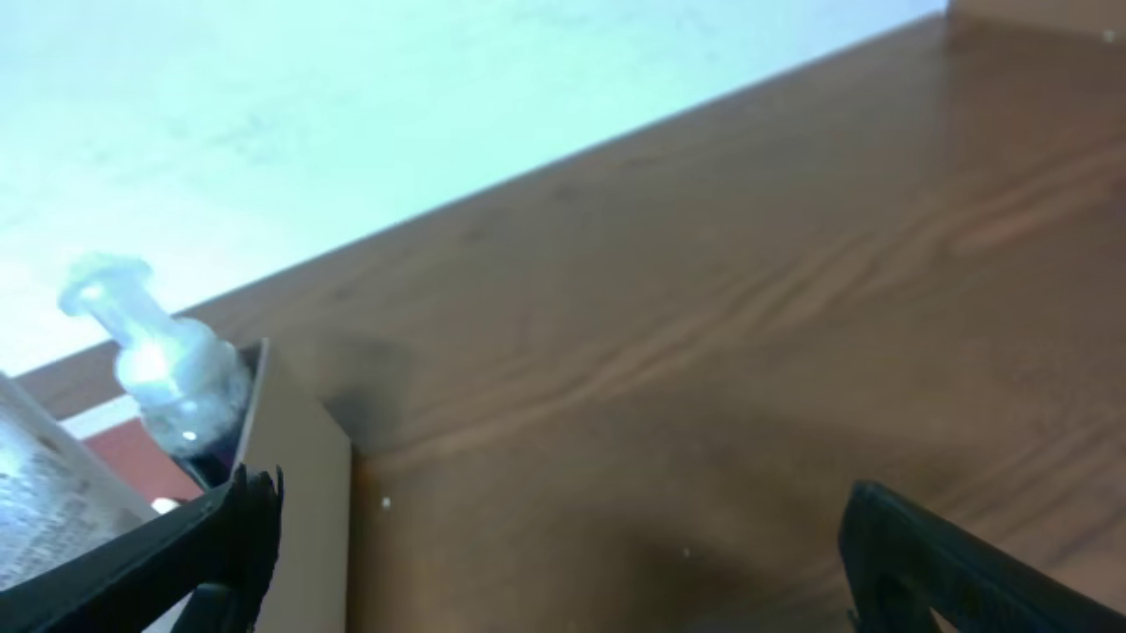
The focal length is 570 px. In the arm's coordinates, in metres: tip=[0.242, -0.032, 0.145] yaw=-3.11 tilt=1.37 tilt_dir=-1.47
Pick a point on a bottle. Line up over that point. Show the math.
Bottle: pixel (168, 368)
Where the gripper would land: below the image
Error right in the image ≈ -0.182 m
Error up in the image ≈ 0.123 m
Image right, in the arm's axes = (cos(yaw), sin(yaw)) = (cos(-3.11), sin(-3.11)) = (-1.000, -0.032)
Image up, in the arm's axes = (-sin(yaw), cos(yaw)) = (0.032, -1.000)
Move = error right × image right + error up × image up = -0.182 × (-1.000, -0.032) + 0.123 × (0.032, -1.000) = (0.186, -0.117) m
New position = tip + move = (0.242, -0.032) + (0.186, -0.117) = (0.428, -0.149) m
Length of the move = √(0.186² + (-0.117)²) = 0.220 m
Lined up before moving (within 0.02 m)? 0.220 ≥ 0.02, so no
